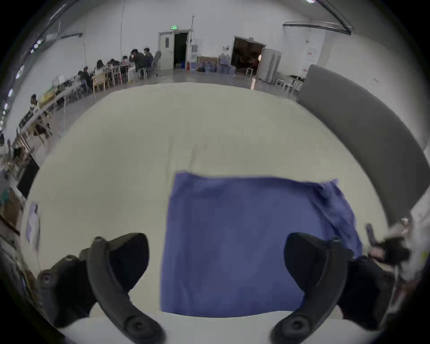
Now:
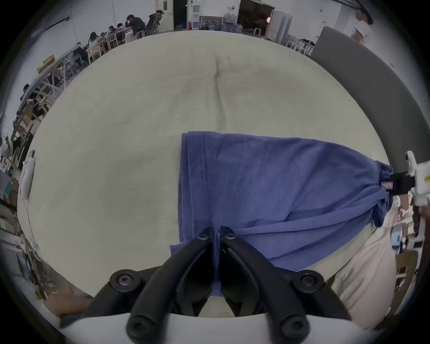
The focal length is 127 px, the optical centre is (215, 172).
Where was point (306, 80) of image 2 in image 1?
[292, 154]
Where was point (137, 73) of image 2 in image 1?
[120, 174]
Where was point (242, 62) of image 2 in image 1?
[221, 156]
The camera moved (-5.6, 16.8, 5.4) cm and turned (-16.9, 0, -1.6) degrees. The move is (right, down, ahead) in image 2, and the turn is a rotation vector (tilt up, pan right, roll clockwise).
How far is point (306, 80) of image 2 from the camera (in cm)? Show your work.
Same point in image 1: (292, 154)
Lens distortion: too large to triangulate
Depth ≈ 29.8 cm
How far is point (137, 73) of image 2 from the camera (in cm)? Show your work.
Same point in image 1: (120, 174)
Lens distortion: too large to triangulate
Depth ≈ 21.6 cm
